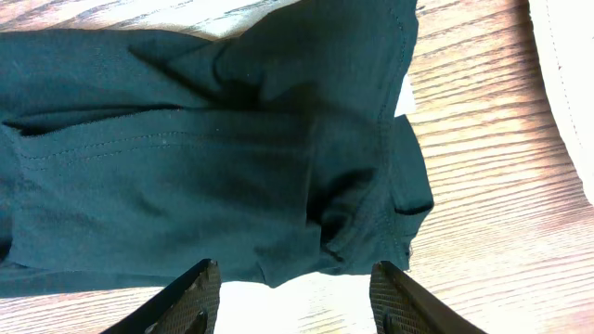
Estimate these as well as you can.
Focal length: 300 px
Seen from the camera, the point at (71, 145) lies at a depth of 17 cm.
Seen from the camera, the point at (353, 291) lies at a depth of 25 cm.
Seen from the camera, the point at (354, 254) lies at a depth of 22 cm.
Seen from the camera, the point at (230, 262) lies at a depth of 22 cm.
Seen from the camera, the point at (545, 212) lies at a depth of 23 cm.
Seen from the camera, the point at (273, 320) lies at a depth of 26 cm.
